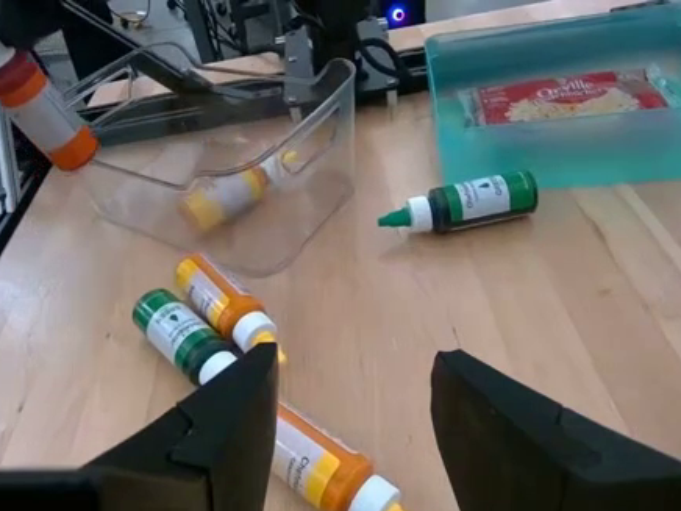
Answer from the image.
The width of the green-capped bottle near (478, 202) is 0.032 m.
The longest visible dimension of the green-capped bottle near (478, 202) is 0.120 m.
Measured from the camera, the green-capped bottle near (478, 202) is 0.377 m away.
